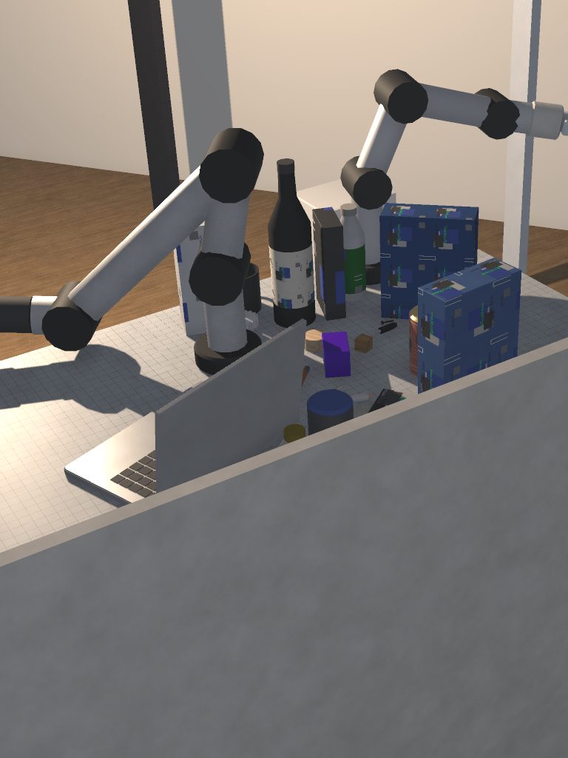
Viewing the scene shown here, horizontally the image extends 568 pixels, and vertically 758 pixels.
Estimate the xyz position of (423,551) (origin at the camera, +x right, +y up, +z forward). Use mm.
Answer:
(169, -209, 1403)

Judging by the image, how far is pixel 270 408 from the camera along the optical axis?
5.669 feet

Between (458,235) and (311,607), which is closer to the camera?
(311,607)

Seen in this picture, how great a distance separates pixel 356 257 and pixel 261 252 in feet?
7.670

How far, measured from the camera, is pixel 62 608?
1155 mm

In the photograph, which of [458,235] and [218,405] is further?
[458,235]

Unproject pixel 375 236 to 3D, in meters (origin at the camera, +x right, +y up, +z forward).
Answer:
(0.172, 0.268, 2.186)

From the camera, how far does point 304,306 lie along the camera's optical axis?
6.790 feet

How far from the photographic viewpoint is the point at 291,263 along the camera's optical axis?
2.020 meters

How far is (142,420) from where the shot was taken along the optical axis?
1.836 metres

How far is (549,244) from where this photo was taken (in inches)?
171.10

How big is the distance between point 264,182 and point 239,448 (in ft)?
11.067

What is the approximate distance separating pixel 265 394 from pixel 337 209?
6.930ft

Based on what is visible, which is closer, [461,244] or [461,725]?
[461,725]

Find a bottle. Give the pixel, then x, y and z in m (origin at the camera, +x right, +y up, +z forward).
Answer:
(353, 254), at (0.127, 0.227, 2.115)

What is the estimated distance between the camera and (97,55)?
16.412 feet

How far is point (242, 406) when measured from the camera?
65.49 inches

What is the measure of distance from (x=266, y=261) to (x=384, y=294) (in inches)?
91.26
